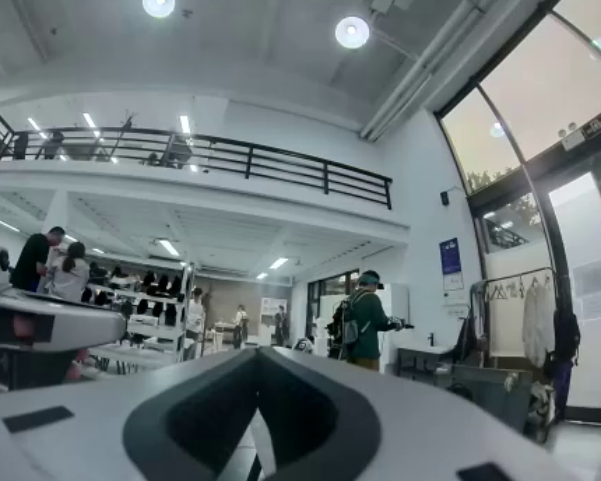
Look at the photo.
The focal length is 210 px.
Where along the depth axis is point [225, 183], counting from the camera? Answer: 2.59 meters.
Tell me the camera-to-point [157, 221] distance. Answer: 3.42 meters.
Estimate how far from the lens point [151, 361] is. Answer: 1.92 meters.
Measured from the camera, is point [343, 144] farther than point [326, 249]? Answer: No.
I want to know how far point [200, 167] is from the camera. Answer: 2.81 meters.
